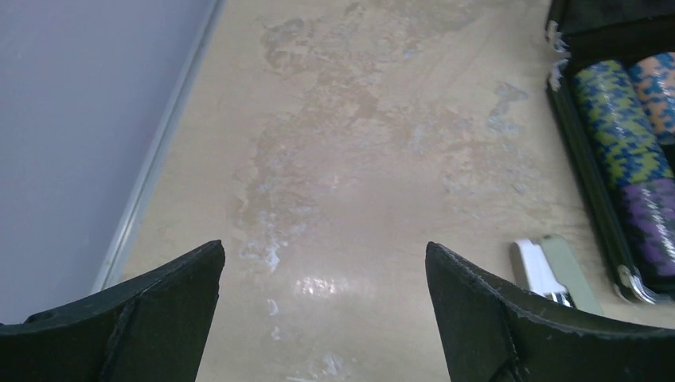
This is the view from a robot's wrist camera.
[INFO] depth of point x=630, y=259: 9 inches
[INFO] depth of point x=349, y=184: 13 inches
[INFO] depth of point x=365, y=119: 14 inches
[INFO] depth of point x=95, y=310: 3 inches
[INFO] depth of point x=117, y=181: 16 inches
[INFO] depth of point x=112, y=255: 14 inches
